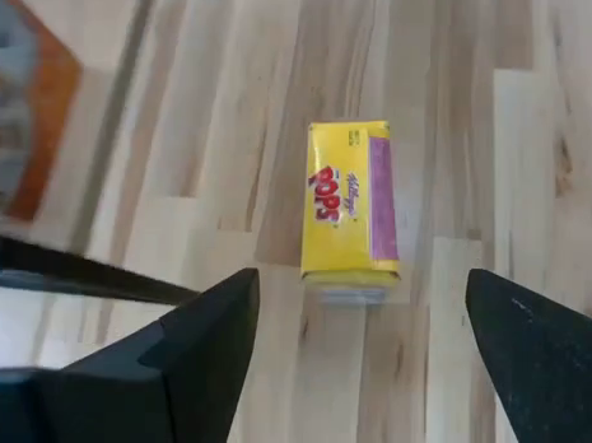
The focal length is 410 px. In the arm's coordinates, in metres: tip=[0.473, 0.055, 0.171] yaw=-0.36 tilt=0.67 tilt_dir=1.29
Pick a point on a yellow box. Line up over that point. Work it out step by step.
Yellow box: pixel (349, 262)
Spot straight below the gripper: (365, 328)
Error right in the image ≈ -0.006 m
Error up in the image ≈ 0.019 m
Image right, in the arm's axes = (cos(yaw), sin(yaw)) = (cos(-0.36), sin(-0.36)) = (0.936, -0.352)
Image up, in the arm's axes = (-sin(yaw), cos(yaw)) = (0.352, 0.936)
Move = error right × image right + error up × image up = -0.006 × (0.936, -0.352) + 0.019 × (0.352, 0.936) = (0.001, 0.020) m
Target = tip + move = (0.473, 0.055) + (0.001, 0.020) = (0.474, 0.075) m
Distance to move = √(0.001² + 0.020²) = 0.02002 m
Lined up before the move (within 0.02 m)? 0.02002 ≥ 0.02, so no
